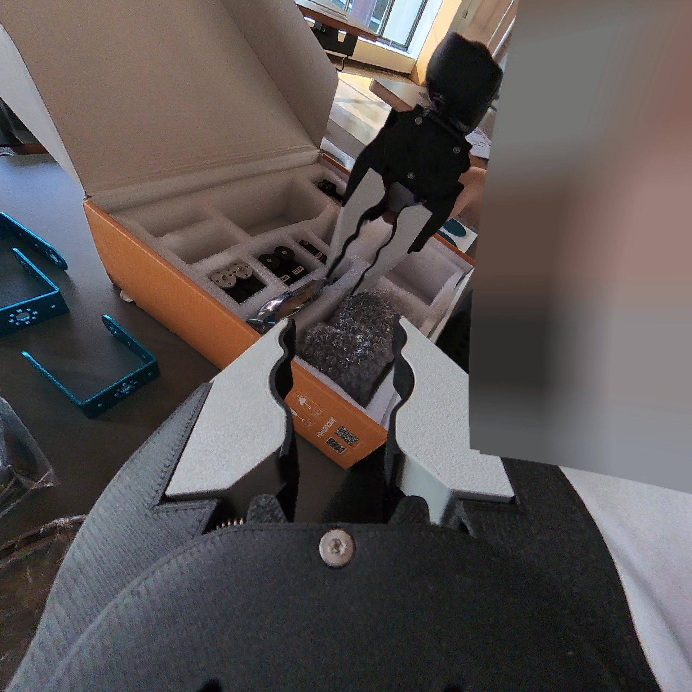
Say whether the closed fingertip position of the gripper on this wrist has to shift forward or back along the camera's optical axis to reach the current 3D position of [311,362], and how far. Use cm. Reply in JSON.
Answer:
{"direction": "forward", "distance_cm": 8.8}

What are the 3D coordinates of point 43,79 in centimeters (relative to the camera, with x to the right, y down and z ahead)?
(-23.2, -20.5, 22.3)

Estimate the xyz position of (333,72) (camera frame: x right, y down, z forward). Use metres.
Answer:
(-0.015, -0.349, 0.370)

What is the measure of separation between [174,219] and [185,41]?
0.764ft

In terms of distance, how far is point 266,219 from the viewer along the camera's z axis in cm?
38.8

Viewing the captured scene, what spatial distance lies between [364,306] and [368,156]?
0.132 m

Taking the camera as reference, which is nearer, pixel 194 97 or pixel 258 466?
pixel 258 466

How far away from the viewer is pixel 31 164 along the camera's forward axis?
322 mm

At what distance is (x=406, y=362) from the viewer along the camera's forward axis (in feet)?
0.331

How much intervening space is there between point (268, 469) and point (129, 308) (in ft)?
0.929

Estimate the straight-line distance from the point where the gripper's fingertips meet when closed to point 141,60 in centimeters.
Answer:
35.4

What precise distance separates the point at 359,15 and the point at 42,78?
21.427ft

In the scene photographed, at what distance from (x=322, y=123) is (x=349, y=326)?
1.078ft

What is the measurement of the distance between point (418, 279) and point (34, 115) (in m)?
0.413

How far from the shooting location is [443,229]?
2.168 ft

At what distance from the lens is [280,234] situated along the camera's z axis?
11.97 inches

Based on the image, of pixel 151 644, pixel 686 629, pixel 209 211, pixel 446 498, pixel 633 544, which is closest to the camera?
pixel 151 644

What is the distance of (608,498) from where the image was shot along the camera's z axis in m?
0.226

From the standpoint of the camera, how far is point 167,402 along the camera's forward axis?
0.786 ft

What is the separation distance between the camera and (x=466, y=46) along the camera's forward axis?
0.163 meters

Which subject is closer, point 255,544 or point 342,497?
point 255,544

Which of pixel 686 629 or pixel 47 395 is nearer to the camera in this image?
pixel 686 629

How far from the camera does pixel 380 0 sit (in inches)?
181.90

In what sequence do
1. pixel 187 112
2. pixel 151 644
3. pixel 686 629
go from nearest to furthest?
pixel 151 644 → pixel 686 629 → pixel 187 112

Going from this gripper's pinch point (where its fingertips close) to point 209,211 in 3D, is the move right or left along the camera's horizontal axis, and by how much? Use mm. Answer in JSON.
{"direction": "left", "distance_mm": 131}

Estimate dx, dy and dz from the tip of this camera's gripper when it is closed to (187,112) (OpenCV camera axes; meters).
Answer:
(-0.164, -0.228, 0.148)

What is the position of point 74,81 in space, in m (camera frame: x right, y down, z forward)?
(-0.222, -0.217, 0.238)
